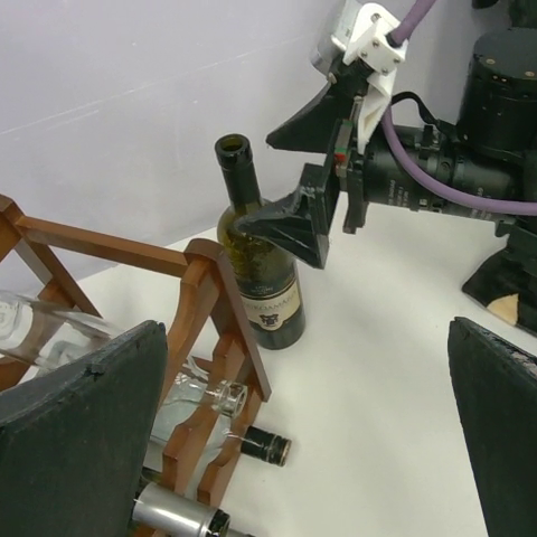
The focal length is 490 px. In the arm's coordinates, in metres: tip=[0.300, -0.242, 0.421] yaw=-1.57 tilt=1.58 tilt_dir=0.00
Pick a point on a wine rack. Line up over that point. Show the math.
Wine rack: at (2, 232)
Spot straight below the gripper: below the picture
Gap right in the picture ≈ -0.277 m
Gap up in the picture ≈ 0.215 m
Picture right, in the arm's axes = (cos(yaw), sin(yaw)) = (cos(-1.57), sin(-1.57)) = (0.001, -1.000)
Picture up, in the arm's axes = (-sin(yaw), cos(yaw)) = (1.000, 0.001)
Move = gap right × picture right + gap up × picture up = -0.277 × (0.001, -1.000) + 0.215 × (1.000, 0.001) = (0.215, 0.277) m
Target = tip + move = (0.300, -0.242) + (0.215, 0.277) = (0.515, 0.035) m
Length of the move = √(0.215² + 0.277²) = 0.351 m
Lined up to begin with (within 0.02 m)? 0.351 ≥ 0.02, so no
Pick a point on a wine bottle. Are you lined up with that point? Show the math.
Wine bottle: at (263, 263)
Spot straight below the gripper: below the picture
Gap right in the picture ≈ -0.059 m
Gap up in the picture ≈ 0.232 m
Picture right, in the arm's axes = (cos(yaw), sin(yaw)) = (cos(-1.57), sin(-1.57)) = (0.001, -1.000)
Picture up, in the arm's axes = (-sin(yaw), cos(yaw)) = (1.000, 0.001)
Move = gap right × picture right + gap up × picture up = -0.059 × (0.001, -1.000) + 0.232 × (1.000, 0.001) = (0.232, 0.059) m
Target = tip + move = (0.300, -0.242) + (0.232, 0.059) = (0.532, -0.183) m
Length of the move = √(0.232² + 0.059²) = 0.239 m
Lined up (within 0.02 m)? 0.239 ≥ 0.02, so no
